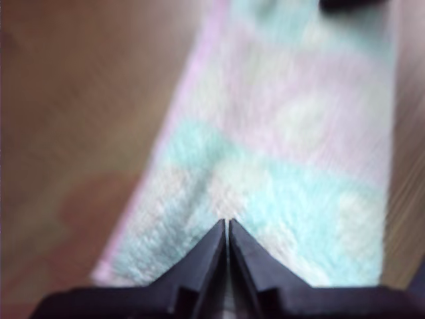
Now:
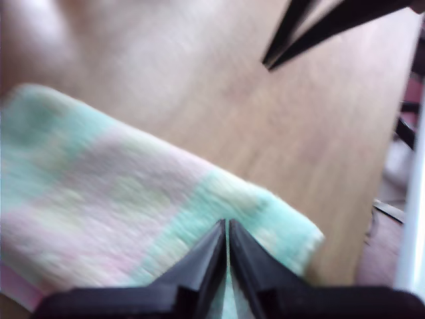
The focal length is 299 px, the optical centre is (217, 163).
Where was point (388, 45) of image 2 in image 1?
out of view
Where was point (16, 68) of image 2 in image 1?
out of view
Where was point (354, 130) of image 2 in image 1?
out of view
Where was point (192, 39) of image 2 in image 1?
out of view
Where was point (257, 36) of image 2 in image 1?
out of view
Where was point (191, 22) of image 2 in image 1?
out of view
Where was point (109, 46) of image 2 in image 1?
out of view
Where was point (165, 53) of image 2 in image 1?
out of view
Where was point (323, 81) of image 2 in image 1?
out of view
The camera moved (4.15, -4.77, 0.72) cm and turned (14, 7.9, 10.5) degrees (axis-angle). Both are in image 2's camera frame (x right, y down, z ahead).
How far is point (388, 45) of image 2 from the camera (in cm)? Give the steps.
In image 1: out of view, so can't triangulate
Depth by eye ≈ 36.0 cm
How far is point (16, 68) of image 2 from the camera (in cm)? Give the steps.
In image 1: out of view, so can't triangulate
Depth by eye ≈ 27.3 cm
